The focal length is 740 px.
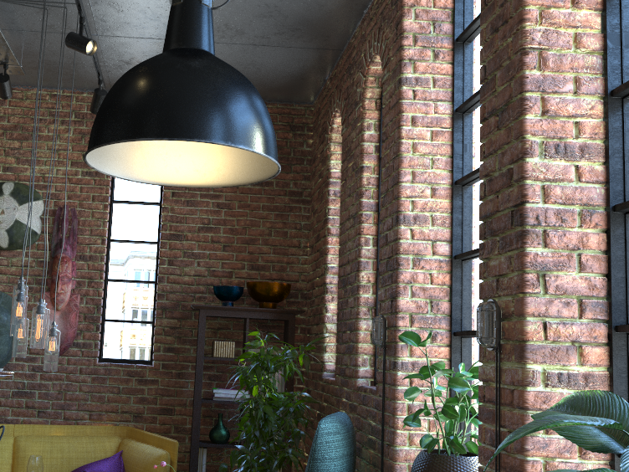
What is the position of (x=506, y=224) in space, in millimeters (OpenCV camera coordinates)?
(569, -33, 2336)

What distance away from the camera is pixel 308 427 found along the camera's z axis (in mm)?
5341

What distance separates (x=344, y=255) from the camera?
449cm

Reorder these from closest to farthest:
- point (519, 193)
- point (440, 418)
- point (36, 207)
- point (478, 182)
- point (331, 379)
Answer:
point (519, 193)
point (440, 418)
point (478, 182)
point (331, 379)
point (36, 207)

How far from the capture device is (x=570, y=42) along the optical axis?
2.34m

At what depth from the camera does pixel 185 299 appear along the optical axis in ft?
18.1

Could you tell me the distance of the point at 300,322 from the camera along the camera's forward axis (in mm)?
5649

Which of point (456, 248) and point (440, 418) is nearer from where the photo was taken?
point (440, 418)

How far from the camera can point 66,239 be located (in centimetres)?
533

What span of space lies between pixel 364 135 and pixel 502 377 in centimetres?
221

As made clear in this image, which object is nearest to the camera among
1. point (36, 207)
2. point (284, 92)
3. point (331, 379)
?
point (331, 379)

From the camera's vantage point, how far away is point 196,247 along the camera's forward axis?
18.3ft

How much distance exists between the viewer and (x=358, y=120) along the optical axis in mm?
4341

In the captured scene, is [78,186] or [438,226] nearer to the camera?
[438,226]

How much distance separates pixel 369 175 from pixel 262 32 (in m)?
1.17

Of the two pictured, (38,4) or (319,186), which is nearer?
(38,4)

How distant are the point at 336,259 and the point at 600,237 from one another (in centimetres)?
288

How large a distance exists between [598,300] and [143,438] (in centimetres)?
367

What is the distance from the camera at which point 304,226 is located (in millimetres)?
5761

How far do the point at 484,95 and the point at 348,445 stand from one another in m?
1.72

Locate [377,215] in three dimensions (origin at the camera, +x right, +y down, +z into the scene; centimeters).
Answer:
(34, -11, 420)

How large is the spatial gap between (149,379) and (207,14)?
12.8 feet

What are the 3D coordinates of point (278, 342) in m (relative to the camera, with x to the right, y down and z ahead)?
(-0.27, 0.81, 5.60)
